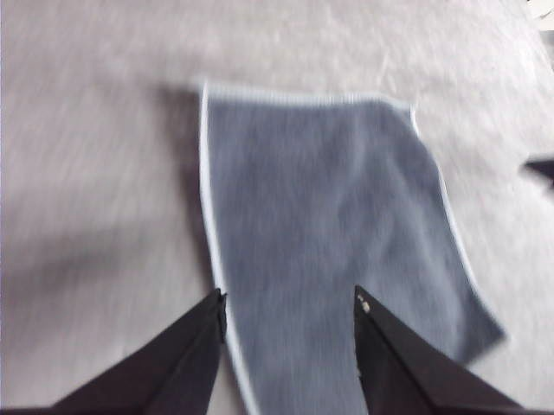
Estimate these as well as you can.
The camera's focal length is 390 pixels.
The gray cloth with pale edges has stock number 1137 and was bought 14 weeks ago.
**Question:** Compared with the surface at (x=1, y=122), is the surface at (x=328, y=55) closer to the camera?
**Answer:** nope

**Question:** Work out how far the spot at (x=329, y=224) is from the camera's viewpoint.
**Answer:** 26.1 centimetres

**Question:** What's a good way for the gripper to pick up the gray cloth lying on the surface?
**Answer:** Pinch a raised edge or corner gently and lift it slowly so it doesn't slip or bunch up.

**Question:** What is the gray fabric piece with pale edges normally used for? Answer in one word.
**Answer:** Cleaning

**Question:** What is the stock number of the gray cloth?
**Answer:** The gray cloth's stock number is 1137.

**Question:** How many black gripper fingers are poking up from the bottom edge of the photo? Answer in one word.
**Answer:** Two

